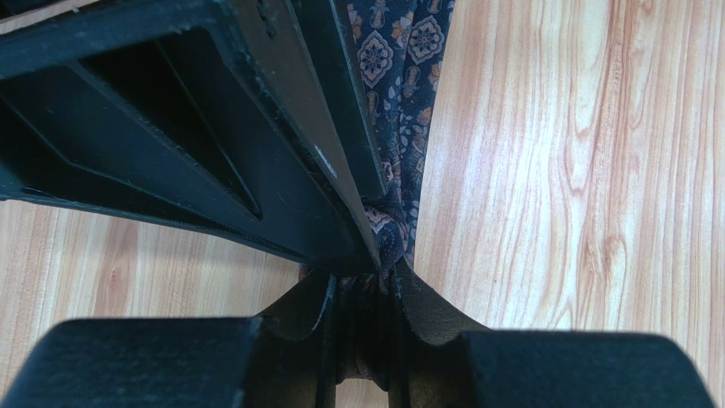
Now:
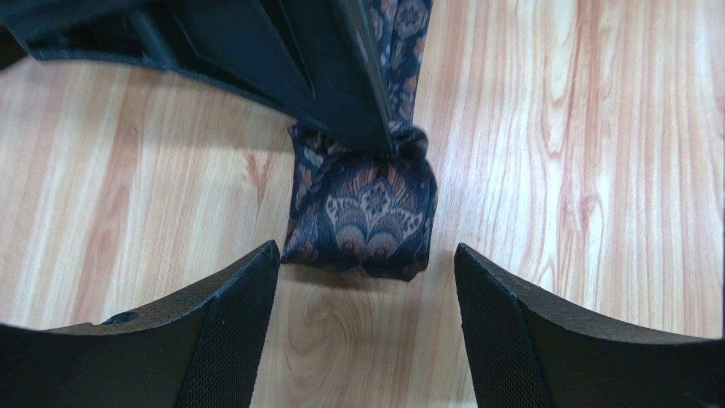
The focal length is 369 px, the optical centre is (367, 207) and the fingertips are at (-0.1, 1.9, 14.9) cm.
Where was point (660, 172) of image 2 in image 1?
[691, 210]
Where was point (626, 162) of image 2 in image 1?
[655, 199]
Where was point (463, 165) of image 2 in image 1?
[479, 203]
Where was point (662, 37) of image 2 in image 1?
[702, 59]
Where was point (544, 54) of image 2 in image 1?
[569, 79]
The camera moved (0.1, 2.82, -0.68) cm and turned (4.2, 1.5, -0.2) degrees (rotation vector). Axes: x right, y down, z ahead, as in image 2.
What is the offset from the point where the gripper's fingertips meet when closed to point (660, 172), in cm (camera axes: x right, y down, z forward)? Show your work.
Match in image 1: (691, 210)
Lens distortion: small
Without the rotation = (691, 210) rotated by (-4.2, -1.5, 0.2) degrees = (675, 238)
Shift in y = 238 − 172 = 66 px
Pixels from centre = 238 − 207 = 31 px
Depth = (focal length × move down − pixels from centre × move ahead) / shift = (369 × 2.82 − 31 × (-0.68)) / 66 = (1040.58 − (-21.08)) / 66 = 1061.66 / 66 = 16.1 cm
Right of the camera ≈ 13.0 cm
Down from the camera ≈ -1.6 cm
From the fingertips = (right, down, depth) − fingertips = (13.0, -1.6, 16.1) − (-0.1, 1.9, 14.9) = (13.1, -3.5, 1.2) cm
Is that point where the fingertips would close? no
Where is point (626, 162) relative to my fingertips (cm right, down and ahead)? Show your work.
Match in image 1: (655, 199)
Lens distortion: small
Without the rotation = (655, 199) rotated by (-4.2, -1.5, 0.2) degrees = (640, 227)
Shift in y = 227 − 162 = 65 px
Pixels from centre = 227 − 207 = 20 px
Depth = (focal length × move down − pixels from centre × move ahead) / shift = (369 × 2.82 − 20 × (-0.68)) / 65 = (1040.58 − (-13.6)) / 65 = 1054.18 / 65 = 16.2 cm
Right of the camera = (x − centre x) × depth / focal length = (626 − 367) × 16.2 / 369 = 11.4 cm
Down from the camera = (y − centre y) × depth / focal length = (162 − 207) × 16.2 / 369 = -2.0 cm
From the fingertips = (right, down, depth) − fingertips = (11.4, -2.0, 16.2) − (-0.1, 1.9, 14.9) = (11.5, -3.9, 1.3) cm
Is that point where the fingertips would close? no
